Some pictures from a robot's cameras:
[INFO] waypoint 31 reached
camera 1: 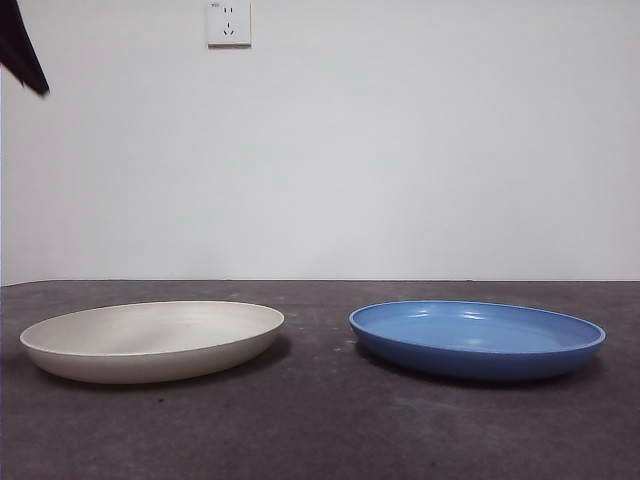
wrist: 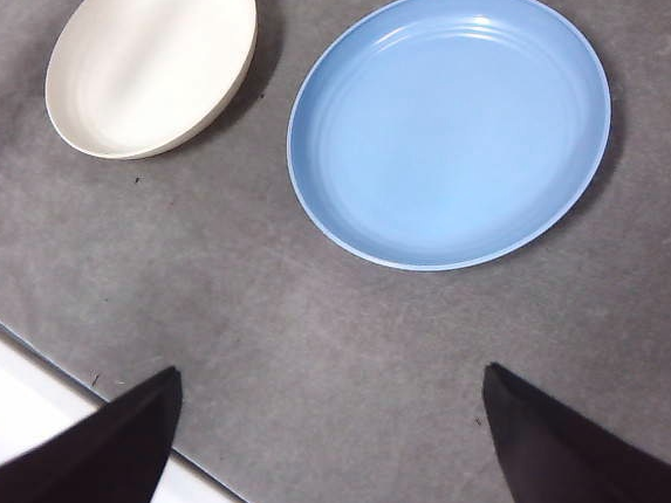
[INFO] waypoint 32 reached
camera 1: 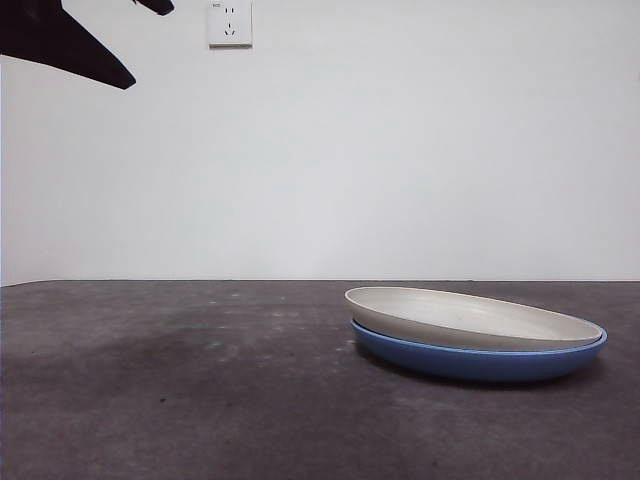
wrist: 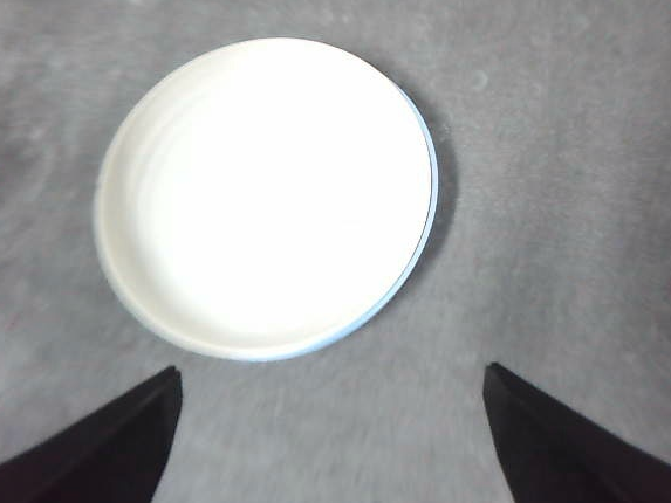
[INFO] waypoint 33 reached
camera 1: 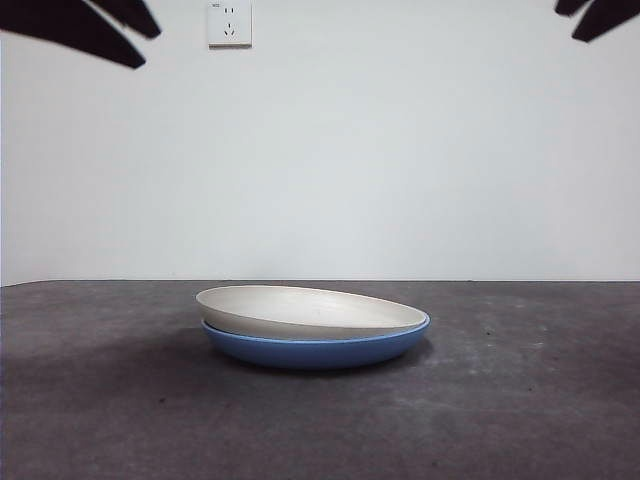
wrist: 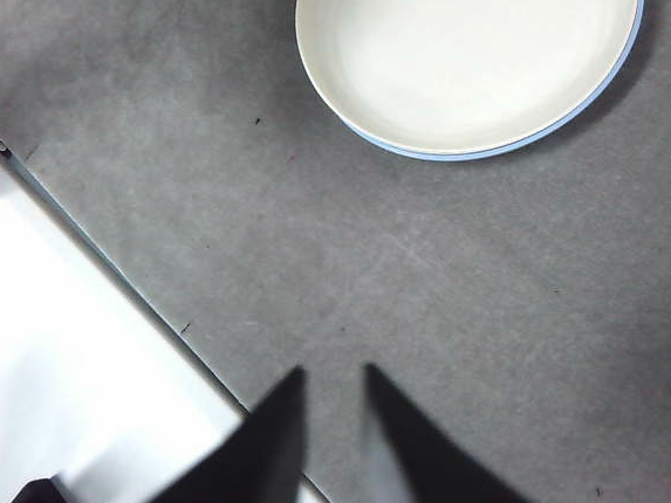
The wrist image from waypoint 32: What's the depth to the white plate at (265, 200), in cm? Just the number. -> 34.5
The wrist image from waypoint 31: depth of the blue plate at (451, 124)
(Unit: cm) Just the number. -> 35.4
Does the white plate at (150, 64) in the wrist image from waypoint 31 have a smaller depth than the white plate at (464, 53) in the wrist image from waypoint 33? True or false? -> false
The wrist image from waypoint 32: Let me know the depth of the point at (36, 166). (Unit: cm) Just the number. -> 40.1
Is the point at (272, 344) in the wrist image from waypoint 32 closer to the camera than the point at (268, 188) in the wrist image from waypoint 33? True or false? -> true
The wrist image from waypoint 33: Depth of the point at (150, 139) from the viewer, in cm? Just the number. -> 41.2
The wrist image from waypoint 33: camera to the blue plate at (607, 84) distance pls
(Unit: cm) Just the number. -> 29.1
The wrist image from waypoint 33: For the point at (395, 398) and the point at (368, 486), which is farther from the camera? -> point at (368, 486)
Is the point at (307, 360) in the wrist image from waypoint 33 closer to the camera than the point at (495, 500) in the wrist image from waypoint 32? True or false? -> false
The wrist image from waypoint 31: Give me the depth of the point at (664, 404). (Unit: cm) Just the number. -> 27.3
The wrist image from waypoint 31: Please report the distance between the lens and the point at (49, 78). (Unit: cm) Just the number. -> 45.2
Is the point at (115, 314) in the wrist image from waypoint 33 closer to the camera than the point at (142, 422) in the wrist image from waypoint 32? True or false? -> false
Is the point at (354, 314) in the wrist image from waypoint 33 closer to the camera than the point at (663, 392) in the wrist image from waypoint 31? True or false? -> false
